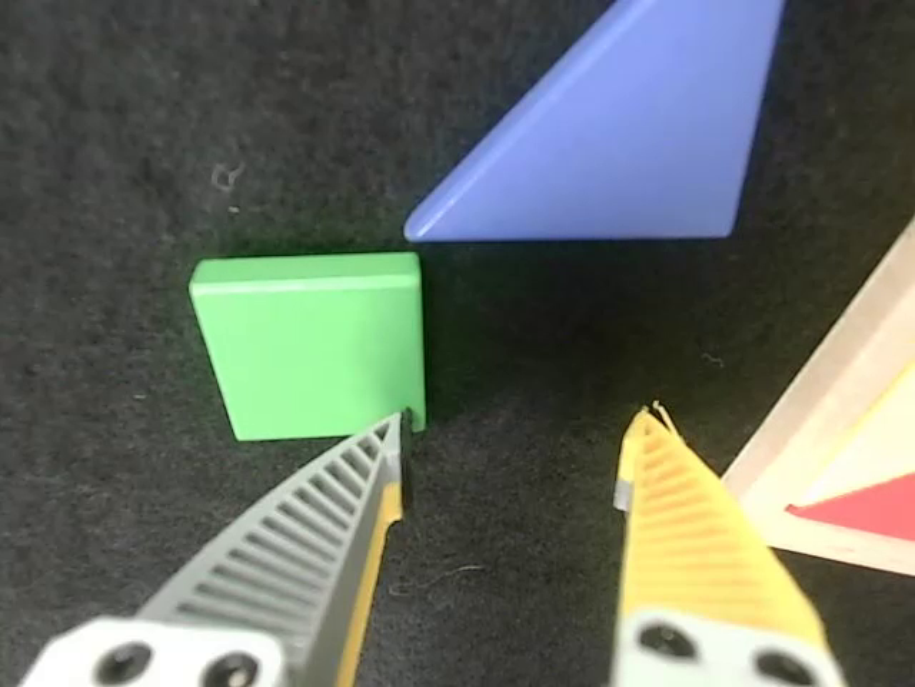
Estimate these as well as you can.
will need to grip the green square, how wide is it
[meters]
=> Maybe 0.036 m.
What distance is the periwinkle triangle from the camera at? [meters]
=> It's 0.088 m away.
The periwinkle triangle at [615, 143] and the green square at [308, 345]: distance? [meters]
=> That's roughly 0.057 m.
